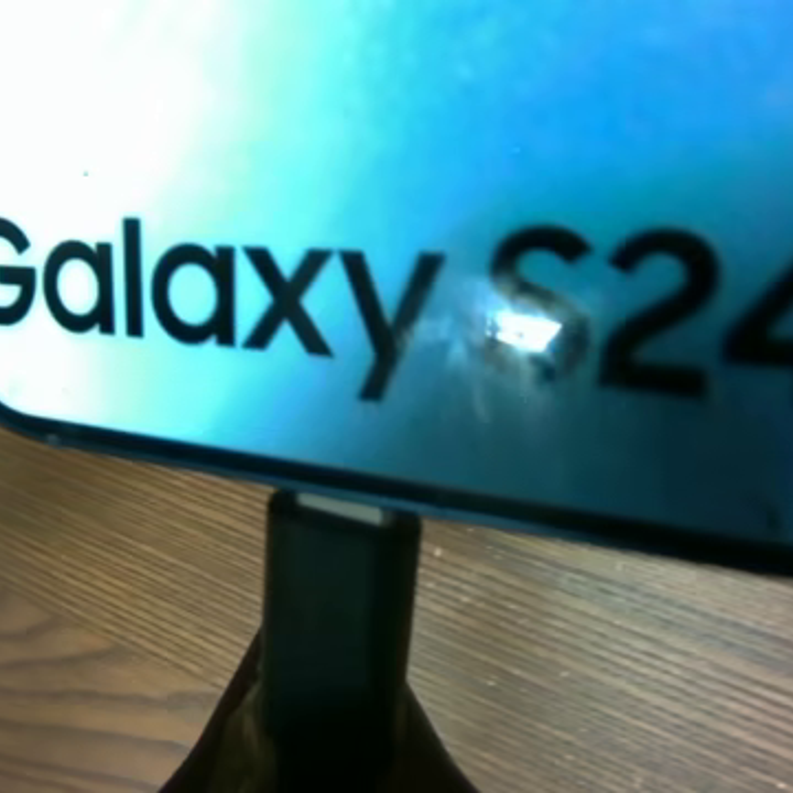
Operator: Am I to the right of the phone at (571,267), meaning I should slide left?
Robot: no
